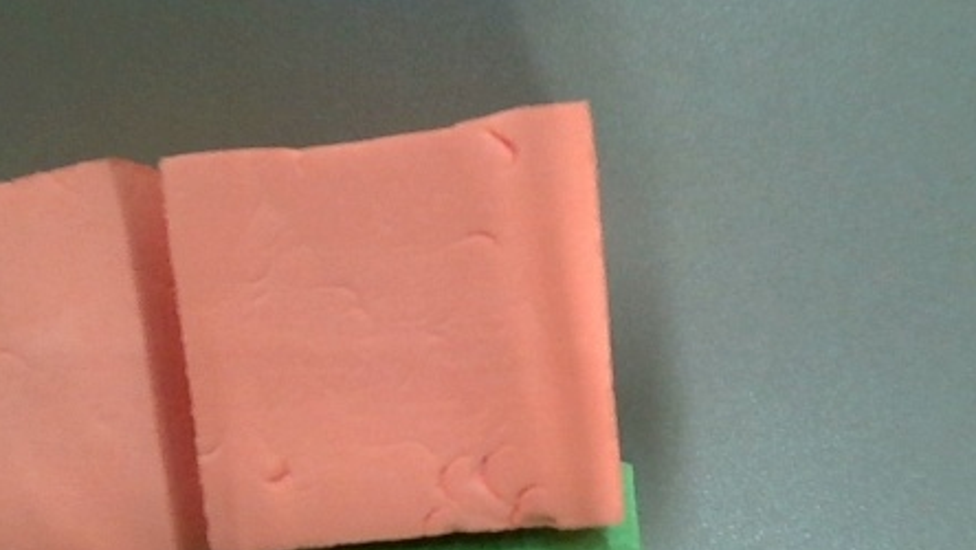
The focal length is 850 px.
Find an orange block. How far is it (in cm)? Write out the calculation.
Pixel: (396, 306)
Opposite edges: (184, 347), (605, 312)
Apparent size = sqrt((605 - 184)^2 + (347 - 312)^2) = 422 px
True size ≈ 5.9 cm
Depth = focal length * true size / apparent size = 850 * 5.9 / 422 = 11.9 cm
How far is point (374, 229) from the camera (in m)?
0.117
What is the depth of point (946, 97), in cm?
17.2
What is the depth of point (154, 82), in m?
0.179
